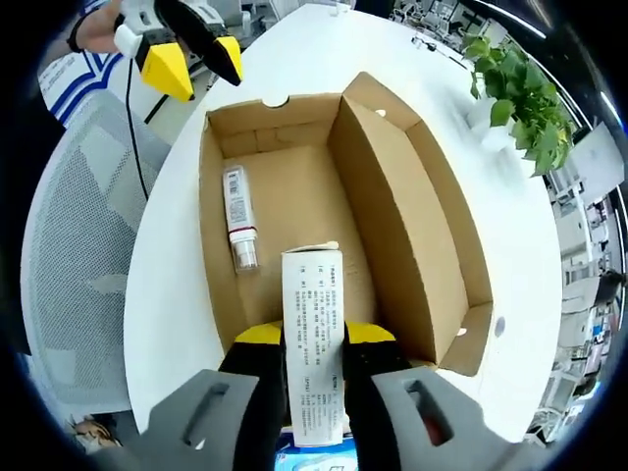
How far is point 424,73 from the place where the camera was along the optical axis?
0.441 meters

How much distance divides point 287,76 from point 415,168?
313mm

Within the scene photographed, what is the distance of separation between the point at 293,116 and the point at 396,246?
0.177m

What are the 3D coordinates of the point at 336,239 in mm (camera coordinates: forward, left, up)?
(237, -24, -9)

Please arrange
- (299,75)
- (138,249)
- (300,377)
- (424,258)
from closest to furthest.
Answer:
(300,377)
(424,258)
(138,249)
(299,75)

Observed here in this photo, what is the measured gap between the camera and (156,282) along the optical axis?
195mm

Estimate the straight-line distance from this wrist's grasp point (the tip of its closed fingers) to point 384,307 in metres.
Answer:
0.109

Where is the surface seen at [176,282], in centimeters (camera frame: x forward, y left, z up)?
(20.0, 16.5, -6.0)

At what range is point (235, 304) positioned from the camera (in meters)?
0.170

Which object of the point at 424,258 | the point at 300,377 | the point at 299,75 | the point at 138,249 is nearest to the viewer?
the point at 300,377

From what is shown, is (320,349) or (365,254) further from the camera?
(365,254)

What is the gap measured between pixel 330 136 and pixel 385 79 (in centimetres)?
30.0

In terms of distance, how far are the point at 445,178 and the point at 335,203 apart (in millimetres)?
168

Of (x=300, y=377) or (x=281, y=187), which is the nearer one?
(x=300, y=377)

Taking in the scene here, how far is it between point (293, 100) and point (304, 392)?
0.243m

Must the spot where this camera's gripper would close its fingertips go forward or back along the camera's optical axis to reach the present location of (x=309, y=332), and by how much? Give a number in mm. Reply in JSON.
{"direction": "back", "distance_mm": 41}

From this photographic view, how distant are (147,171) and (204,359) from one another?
0.897ft

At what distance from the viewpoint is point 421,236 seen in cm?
16.7

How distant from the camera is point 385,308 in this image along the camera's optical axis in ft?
0.685

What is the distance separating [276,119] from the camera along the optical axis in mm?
206

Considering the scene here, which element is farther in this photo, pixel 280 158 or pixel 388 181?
pixel 280 158

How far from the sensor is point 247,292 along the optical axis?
20.5cm

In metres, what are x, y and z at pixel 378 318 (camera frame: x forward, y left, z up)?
(0.215, -0.072, -0.099)

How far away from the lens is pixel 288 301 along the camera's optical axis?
8.9 centimetres

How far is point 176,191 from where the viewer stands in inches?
9.13

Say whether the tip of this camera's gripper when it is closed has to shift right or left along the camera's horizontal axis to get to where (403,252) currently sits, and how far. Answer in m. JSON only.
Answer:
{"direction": "right", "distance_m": 0.064}

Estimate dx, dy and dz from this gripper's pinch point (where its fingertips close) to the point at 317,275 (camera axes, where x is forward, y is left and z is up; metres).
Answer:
(-0.035, 0.010, 0.036)
